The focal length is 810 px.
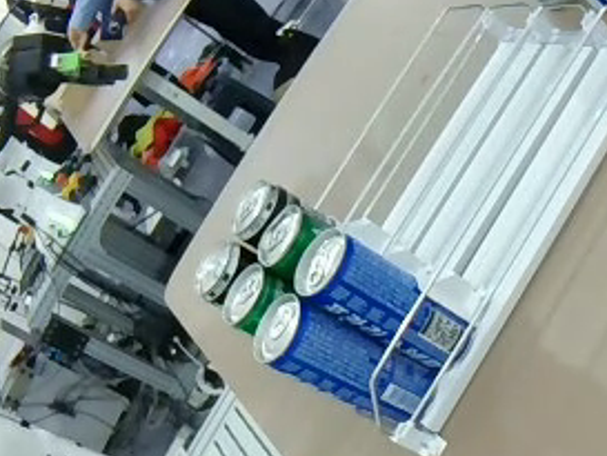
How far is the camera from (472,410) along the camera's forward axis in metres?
0.564

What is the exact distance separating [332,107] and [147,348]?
235.5cm

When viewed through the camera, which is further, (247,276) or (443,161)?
(443,161)

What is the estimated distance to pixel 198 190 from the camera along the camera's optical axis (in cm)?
406.0

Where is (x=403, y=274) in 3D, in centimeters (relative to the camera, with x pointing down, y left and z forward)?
(3.3, -7.0, 56.4)

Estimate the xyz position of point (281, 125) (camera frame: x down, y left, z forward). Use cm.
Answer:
(-14.7, 3.4, 116.6)

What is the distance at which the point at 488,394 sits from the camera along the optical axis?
0.557 meters

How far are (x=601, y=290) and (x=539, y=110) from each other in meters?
0.212

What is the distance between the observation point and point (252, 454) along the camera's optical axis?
3.487 ft

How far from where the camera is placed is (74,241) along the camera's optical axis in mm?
2627

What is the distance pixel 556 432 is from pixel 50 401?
11.123ft

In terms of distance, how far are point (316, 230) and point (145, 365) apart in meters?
2.385

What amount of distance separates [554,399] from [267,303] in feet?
0.732

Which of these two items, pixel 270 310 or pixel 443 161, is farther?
pixel 443 161

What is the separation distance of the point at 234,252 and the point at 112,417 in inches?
125.51

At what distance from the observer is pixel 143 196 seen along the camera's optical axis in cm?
278.4

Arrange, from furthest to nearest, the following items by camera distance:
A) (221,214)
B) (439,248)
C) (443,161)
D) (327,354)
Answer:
1. (221,214)
2. (443,161)
3. (439,248)
4. (327,354)

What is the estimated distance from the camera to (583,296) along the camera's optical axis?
0.530m

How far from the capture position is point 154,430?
10.672 feet

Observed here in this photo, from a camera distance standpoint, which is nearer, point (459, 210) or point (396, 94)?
point (459, 210)

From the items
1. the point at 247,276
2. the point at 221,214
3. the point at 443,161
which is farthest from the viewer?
the point at 221,214

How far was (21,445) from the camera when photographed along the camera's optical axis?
0.936 m

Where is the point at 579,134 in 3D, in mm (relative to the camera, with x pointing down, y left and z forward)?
(-77, -217, 615)
